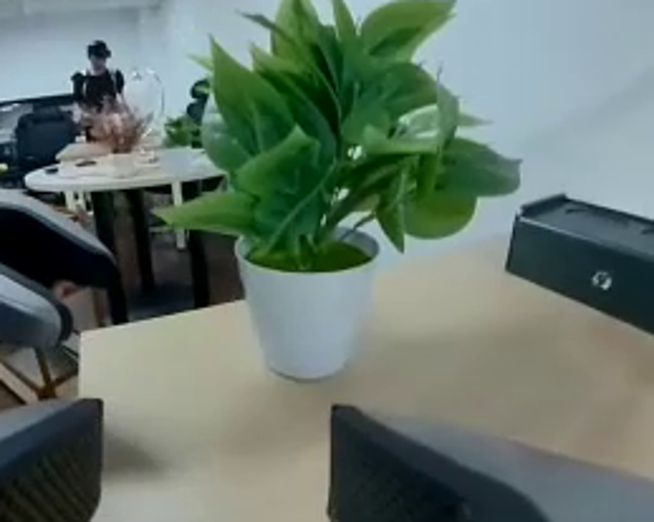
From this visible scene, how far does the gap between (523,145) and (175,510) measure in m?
0.950

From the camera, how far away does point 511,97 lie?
0.847 meters

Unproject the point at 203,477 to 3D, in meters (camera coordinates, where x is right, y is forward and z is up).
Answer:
(-0.062, 0.190, -0.122)

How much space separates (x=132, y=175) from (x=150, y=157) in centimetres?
11.4

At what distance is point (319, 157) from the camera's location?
21.6cm

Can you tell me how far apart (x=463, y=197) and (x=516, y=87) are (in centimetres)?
78.3

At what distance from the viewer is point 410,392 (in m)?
0.266

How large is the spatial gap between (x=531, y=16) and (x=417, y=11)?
0.748 metres

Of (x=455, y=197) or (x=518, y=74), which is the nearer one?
(x=455, y=197)

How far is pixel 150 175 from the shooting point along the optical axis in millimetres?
1041

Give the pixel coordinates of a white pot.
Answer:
(309, 306)

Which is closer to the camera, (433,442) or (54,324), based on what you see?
(433,442)

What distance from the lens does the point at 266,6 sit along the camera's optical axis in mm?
1567

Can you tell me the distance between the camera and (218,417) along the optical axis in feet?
0.761

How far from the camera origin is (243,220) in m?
0.231

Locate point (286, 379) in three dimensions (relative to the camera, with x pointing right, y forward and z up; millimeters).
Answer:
(-27, 272, -86)

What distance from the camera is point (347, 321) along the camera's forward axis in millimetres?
261

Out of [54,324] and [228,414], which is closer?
[54,324]
